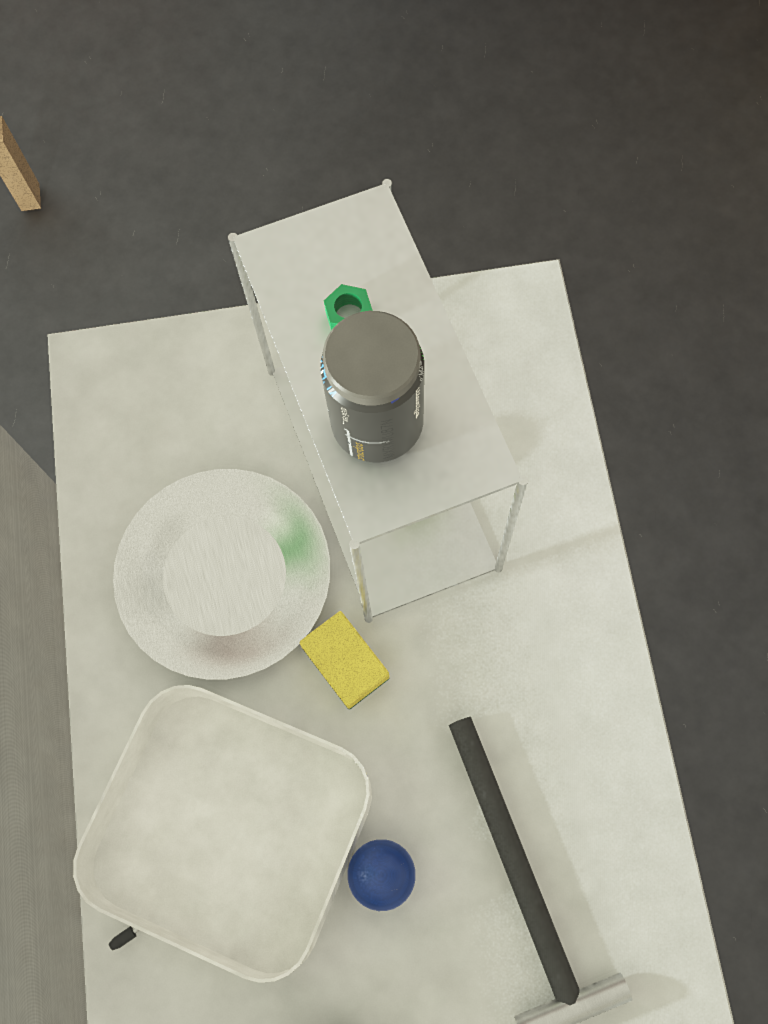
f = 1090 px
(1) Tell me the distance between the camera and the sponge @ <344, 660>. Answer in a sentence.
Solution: The sponge @ <344, 660> has a depth from the camera of 112.6cm.
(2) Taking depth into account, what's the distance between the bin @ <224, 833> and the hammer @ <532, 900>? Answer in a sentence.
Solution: The vector from the bin @ <224, 833> to the hammer @ <532, 900> has a length of 31.4cm.
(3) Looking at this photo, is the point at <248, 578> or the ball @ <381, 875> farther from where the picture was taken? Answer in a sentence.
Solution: Measured from the camera, the farther of the point at <248, 578> and the ball @ <381, 875> is the point at <248, 578>.
